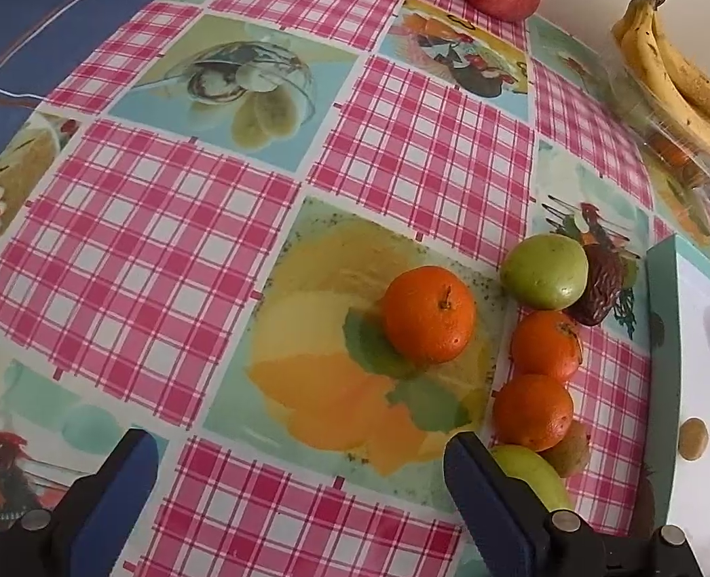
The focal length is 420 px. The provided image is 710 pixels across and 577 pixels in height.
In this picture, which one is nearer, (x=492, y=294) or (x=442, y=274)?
(x=442, y=274)

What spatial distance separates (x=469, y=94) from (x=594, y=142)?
11.6 cm

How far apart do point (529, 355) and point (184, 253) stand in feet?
0.516

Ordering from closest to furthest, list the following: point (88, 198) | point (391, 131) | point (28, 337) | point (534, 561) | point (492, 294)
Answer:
point (534, 561) → point (28, 337) → point (88, 198) → point (492, 294) → point (391, 131)

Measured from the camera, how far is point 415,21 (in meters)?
0.278

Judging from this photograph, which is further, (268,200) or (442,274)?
(268,200)

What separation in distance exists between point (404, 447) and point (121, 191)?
0.173 metres

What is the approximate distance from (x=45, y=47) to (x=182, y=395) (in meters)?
0.265

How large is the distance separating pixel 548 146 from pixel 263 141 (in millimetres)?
193

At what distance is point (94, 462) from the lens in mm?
127

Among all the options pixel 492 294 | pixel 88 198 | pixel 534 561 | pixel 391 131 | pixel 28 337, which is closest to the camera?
pixel 534 561

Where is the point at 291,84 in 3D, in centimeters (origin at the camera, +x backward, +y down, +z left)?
(-22.1, -12.0, 3.4)

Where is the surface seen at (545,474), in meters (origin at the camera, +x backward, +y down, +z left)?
(-0.140, 0.071, -0.077)

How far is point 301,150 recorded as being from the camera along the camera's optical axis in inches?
8.03

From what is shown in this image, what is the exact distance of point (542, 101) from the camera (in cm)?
27.9

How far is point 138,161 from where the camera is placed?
179 mm

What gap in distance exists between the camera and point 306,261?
0.597ft

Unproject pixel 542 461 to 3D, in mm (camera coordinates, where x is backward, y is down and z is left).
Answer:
(-144, 66, -77)

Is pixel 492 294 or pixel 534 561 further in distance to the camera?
pixel 492 294

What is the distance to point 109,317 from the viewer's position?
0.489ft

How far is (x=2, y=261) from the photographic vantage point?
0.468ft

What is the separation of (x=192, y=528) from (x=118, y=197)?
0.150 m

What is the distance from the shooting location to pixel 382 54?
0.251 metres
